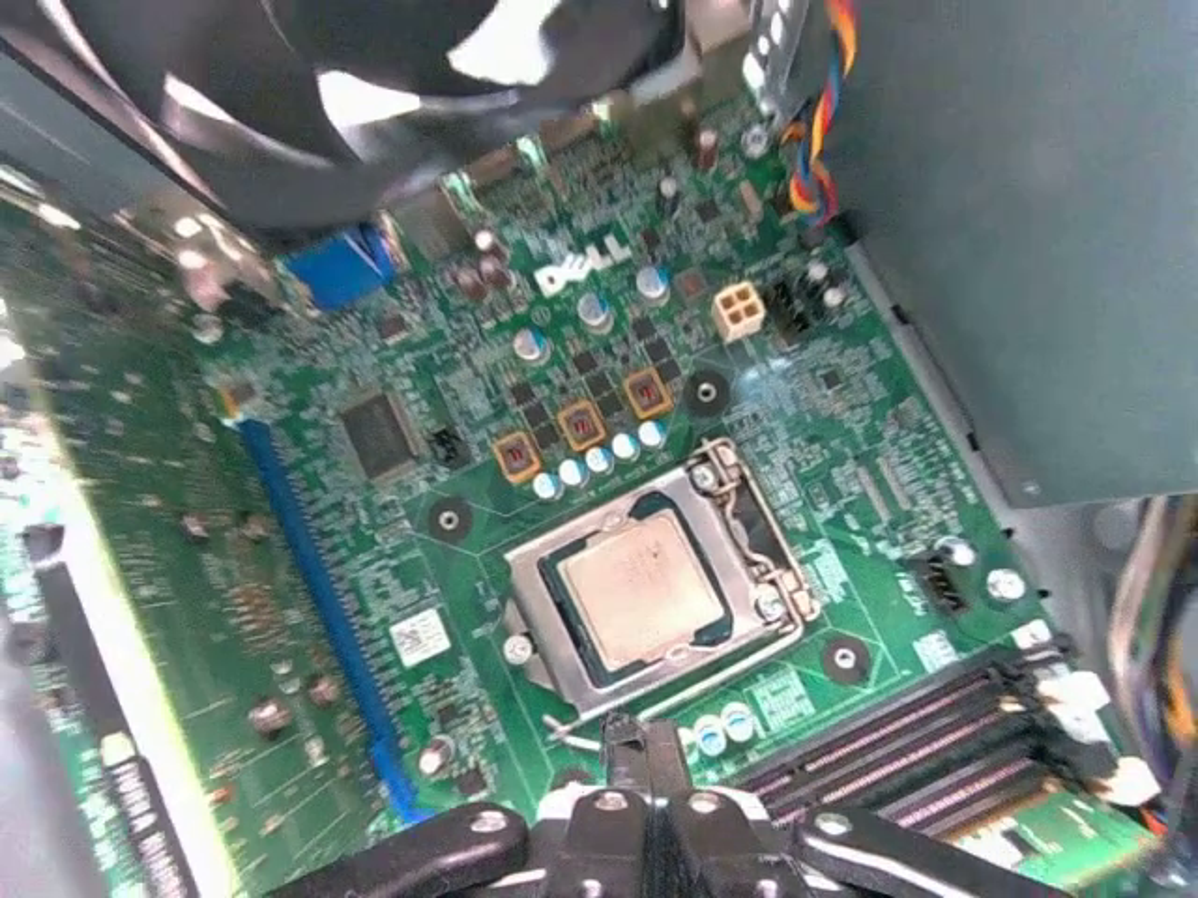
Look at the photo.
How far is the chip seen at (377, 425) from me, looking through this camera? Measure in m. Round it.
about 0.20 m
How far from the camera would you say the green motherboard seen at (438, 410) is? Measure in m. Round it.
about 0.20 m
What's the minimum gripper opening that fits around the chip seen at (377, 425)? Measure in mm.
about 16 mm
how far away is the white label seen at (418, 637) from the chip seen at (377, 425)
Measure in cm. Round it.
about 6 cm
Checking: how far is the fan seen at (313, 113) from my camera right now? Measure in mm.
about 131 mm
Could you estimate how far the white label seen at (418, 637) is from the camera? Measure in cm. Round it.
about 19 cm
